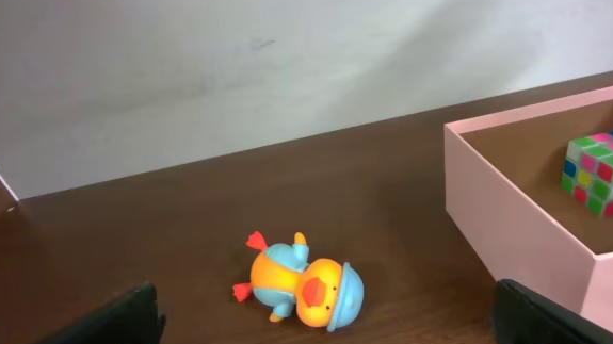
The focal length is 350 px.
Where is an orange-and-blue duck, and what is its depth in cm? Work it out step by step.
Pixel: (318, 288)
Endpoints: (252, 266), (362, 299)
Size in the image = √((362 - 252)² + (299 - 266)²) = 115 px
Actual size ≈ 9.7 cm
Depth = focal length · actual size / size in the image = 350 · 9.7 / 115 = 29.5 cm
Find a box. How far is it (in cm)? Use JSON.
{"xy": [590, 260], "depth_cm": 17.8}
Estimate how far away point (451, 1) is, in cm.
54.3
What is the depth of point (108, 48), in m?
0.528
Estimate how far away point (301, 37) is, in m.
0.547
